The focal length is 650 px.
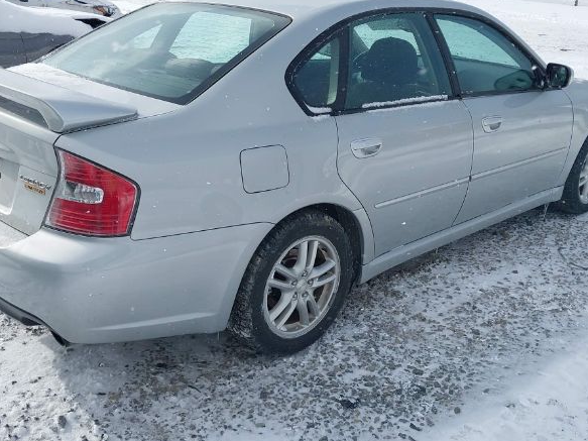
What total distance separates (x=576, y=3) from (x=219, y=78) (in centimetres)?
1925

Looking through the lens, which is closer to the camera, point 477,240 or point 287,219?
point 287,219

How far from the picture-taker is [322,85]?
9.63ft

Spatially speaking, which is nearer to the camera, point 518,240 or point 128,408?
point 128,408

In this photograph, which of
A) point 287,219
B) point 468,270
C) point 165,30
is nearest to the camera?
point 287,219

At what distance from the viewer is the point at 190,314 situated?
8.49ft

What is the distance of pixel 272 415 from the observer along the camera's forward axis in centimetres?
265

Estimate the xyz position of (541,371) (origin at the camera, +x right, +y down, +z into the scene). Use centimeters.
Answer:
(111, 68, 296)

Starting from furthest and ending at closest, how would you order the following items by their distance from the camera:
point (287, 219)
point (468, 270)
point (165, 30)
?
point (468, 270)
point (165, 30)
point (287, 219)

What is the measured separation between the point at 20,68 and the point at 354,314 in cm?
215

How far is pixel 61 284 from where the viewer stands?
2.28 meters

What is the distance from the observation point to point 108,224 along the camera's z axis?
2.30 meters

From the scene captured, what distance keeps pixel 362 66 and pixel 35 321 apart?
185 centimetres

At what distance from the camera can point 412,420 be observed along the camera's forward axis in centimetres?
264

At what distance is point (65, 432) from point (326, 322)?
126 centimetres

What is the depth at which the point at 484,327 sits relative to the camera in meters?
3.34

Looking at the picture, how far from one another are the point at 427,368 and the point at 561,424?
1.94 ft

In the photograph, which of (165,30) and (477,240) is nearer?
(165,30)

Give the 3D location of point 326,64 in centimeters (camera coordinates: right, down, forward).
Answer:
(15, -71, 297)

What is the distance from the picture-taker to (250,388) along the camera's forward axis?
9.22ft

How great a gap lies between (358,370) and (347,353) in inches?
5.6

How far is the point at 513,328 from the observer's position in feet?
10.9

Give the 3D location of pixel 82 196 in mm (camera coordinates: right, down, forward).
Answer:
(-750, -86, 2288)
